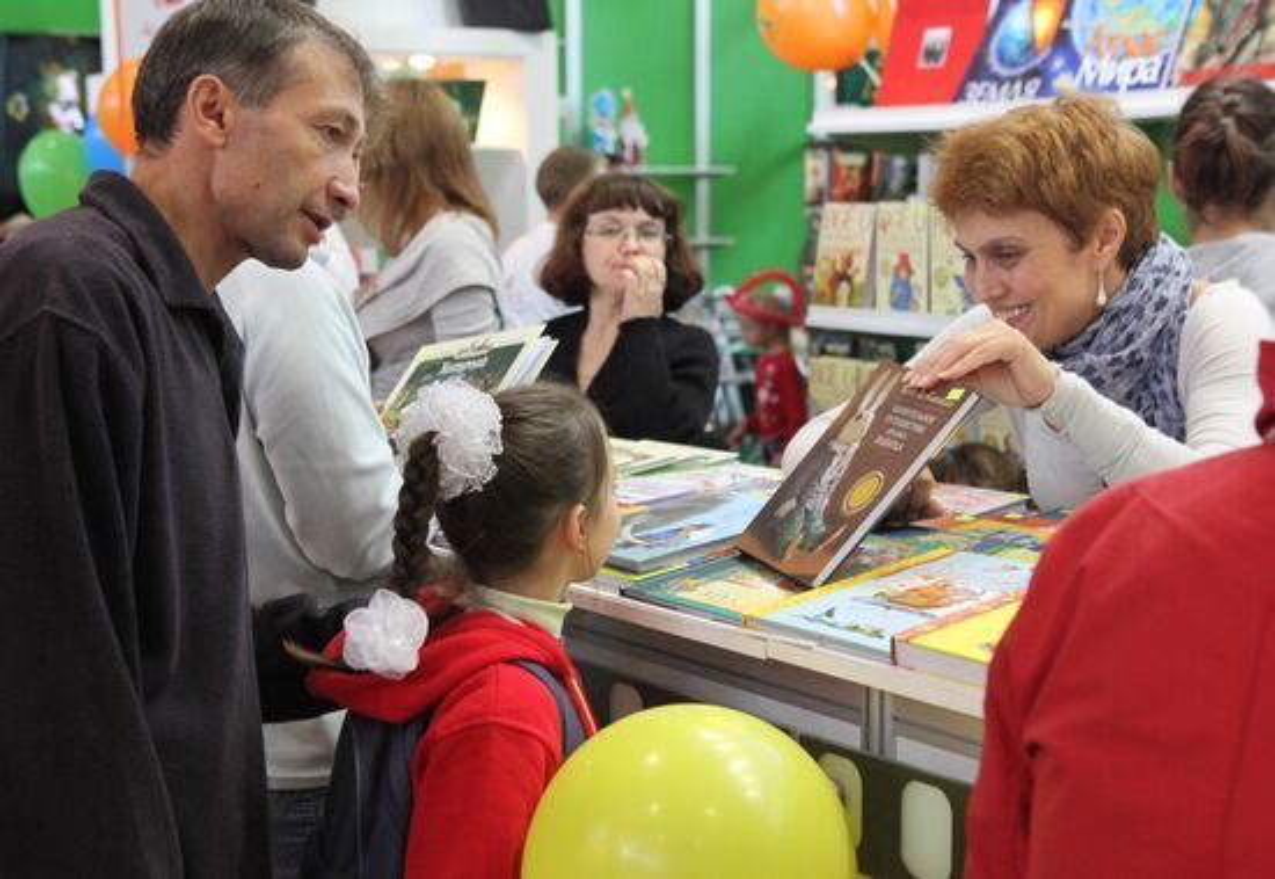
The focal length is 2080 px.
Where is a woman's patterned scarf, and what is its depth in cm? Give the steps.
Pixel: (1139, 339)
Endpoints: (1127, 407), (1162, 235)
Size in the image = sqrt((1162 - 1127)**2 + (407 - 235)**2) = 176 px
True size ~ 20.6 cm
Distance from the camera = focal length * true size / size in the image = 2080 * 20.6 / 176 = 243.5 cm
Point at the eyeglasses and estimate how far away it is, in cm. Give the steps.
Pixel: (622, 230)
Endpoints: (585, 228), (671, 235)
Size in the image = sqrt((671 - 585)**2 + (235 - 228)**2) = 86 px
True size ~ 13.2 cm
Distance from the camera = focal length * true size / size in the image = 2080 * 13.2 / 86 = 319.3 cm
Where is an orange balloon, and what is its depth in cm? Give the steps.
Pixel: (119, 107)
Endpoints: (119, 66), (119, 149)
Size in the image = 149 - 66 = 83 px
True size ~ 16.9 cm
Distance from the camera = focal length * true size / size in the image = 2080 * 16.9 / 83 = 423.5 cm
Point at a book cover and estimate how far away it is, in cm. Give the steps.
Pixel: (895, 599)
Endpoints: (759, 627), (1030, 569)
Size in the image = sqrt((1030 - 759)**2 + (627 - 569)**2) = 277 px
True size ~ 28.6 cm
Distance from the camera = focal length * true size / size in the image = 2080 * 28.6 / 277 = 214.8 cm
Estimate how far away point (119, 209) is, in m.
1.888
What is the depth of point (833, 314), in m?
4.057
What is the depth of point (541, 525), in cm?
212.3
